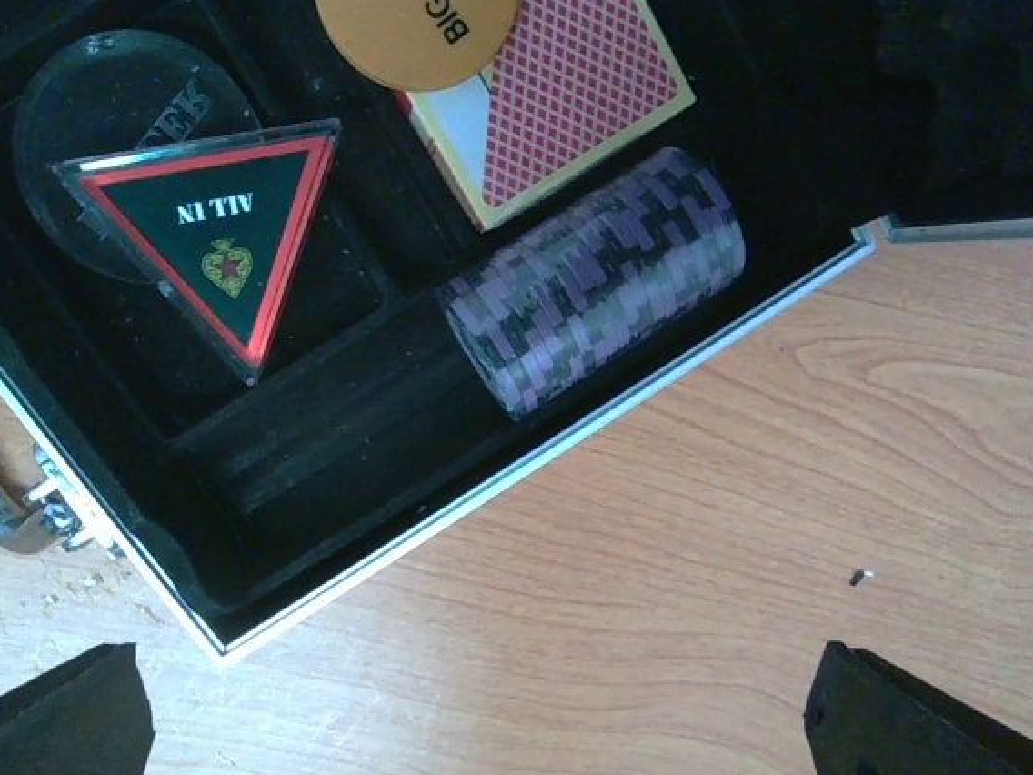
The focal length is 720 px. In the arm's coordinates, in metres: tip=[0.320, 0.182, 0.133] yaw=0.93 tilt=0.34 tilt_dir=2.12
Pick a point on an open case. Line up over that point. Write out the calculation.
Open case: at (344, 479)
Spot straight below the gripper: (436, 515)
Offset right in the picture ~ -0.025 m
Offset up in the picture ~ 0.005 m
Picture right, in the arm's axes = (cos(yaw), sin(yaw)) = (cos(0.93), sin(0.93)) = (0.598, 0.802)
Picture up, in the arm's axes = (-sin(yaw), cos(yaw)) = (-0.802, 0.598)
Move = offset right * picture right + offset up * picture up = -0.025 * (0.598, 0.802) + 0.005 * (-0.802, 0.598) = (-0.019, -0.017) m
Goal = tip + move = (0.320, 0.182) + (-0.019, -0.017) = (0.301, 0.165) m
Length of the move = sqrt((-0.019)**2 + (-0.017)**2) = 0.025 m
Lined up to begin with (within 0.02 m)? 0.025 >= 0.02, so no
